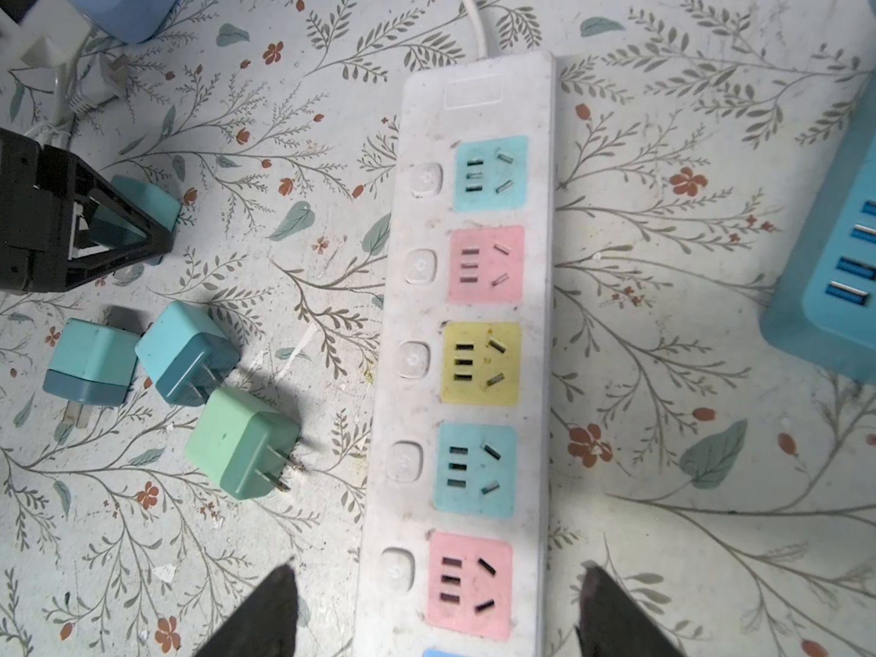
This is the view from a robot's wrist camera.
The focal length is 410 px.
If the photo is flipped horizontally, on which side of the green adapter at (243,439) would the white power strip appear: left or right? Answer: Left.
Would a right-to-left scan of this photo reach the green adapter before the white power strip? Answer: No.
